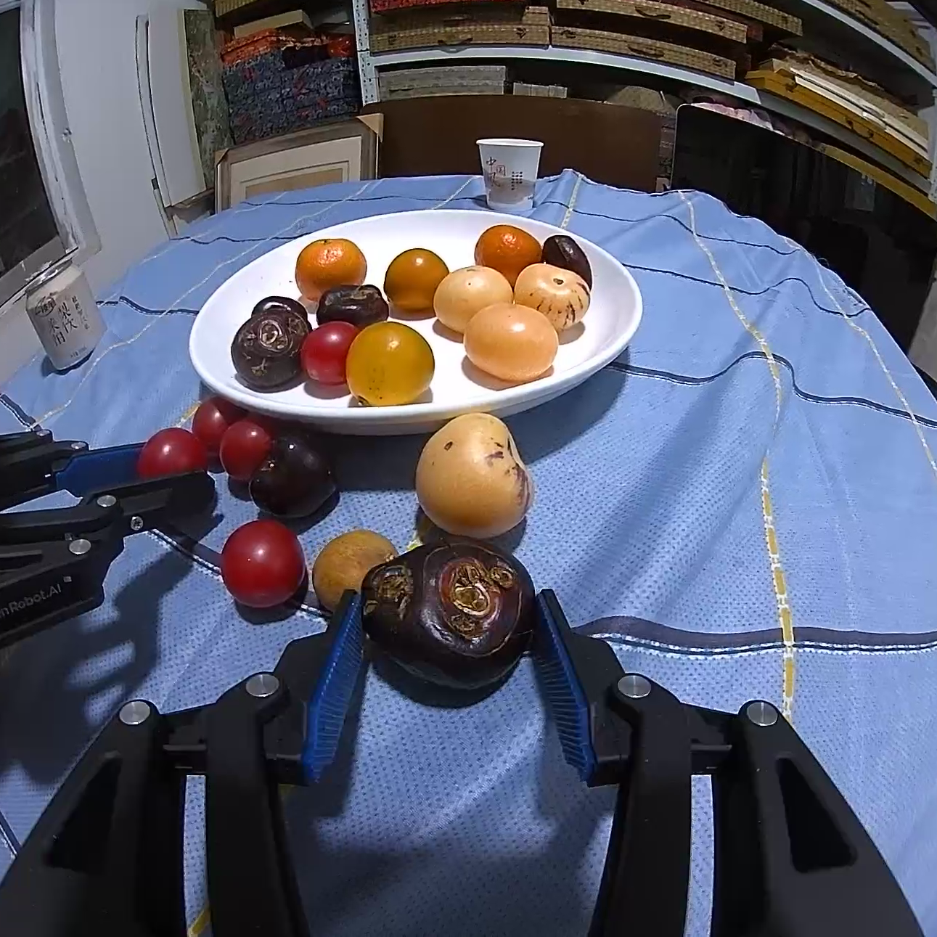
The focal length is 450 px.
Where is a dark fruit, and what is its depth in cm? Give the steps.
Location: (449, 610)
Edge pixels: (364, 618), (534, 612)
Apparent size = sqrt((534 - 364)^2 + (618 - 612)^2) = 170 px
Actual size ≈ 4.4 cm
Distance = focal length * actual size / apparent size = 450 * 4.4 / 170 = 11.6 cm
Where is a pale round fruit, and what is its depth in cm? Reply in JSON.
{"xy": [469, 289], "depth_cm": 21.4}
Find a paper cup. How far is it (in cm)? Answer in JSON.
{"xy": [510, 162], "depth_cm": 38.1}
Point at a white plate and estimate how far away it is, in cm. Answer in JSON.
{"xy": [449, 234], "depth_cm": 31.0}
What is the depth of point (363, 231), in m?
0.306
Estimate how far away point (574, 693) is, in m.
0.076
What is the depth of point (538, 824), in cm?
9.4
